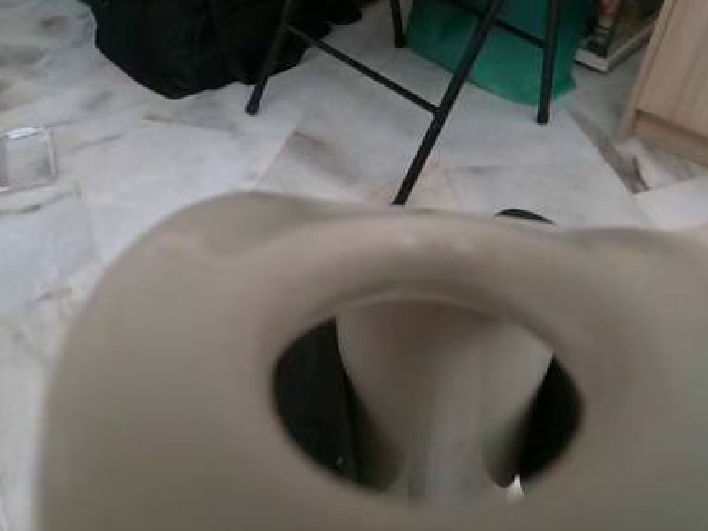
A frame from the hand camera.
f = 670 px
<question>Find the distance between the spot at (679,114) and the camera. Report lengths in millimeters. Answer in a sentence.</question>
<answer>From the viewpoint of this photo, the spot at (679,114) is 1185 mm away.</answer>
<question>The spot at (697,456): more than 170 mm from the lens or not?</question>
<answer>no</answer>
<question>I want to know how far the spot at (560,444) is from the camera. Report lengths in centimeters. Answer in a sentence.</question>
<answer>The spot at (560,444) appears at a camera distance of 9.7 cm.</answer>
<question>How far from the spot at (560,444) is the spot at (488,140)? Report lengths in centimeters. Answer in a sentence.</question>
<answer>The spot at (488,140) and the spot at (560,444) are 122.9 cm apart.</answer>
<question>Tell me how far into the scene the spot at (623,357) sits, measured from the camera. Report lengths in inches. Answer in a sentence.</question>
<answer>The camera sees the spot at (623,357) at a depth of 3.7 in.</answer>
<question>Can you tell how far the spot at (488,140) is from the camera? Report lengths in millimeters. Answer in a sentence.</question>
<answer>The distance from the camera to the spot at (488,140) is 1275 mm.</answer>
